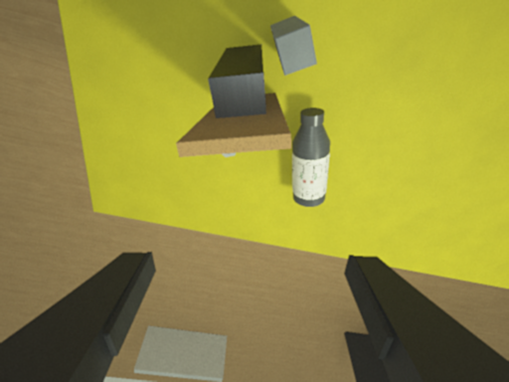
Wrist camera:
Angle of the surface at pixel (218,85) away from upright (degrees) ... 90
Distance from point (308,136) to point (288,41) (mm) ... 137
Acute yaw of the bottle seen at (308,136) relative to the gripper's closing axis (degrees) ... 83
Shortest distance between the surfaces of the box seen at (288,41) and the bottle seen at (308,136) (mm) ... 70
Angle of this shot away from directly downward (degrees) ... 38
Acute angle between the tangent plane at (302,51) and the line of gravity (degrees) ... 90
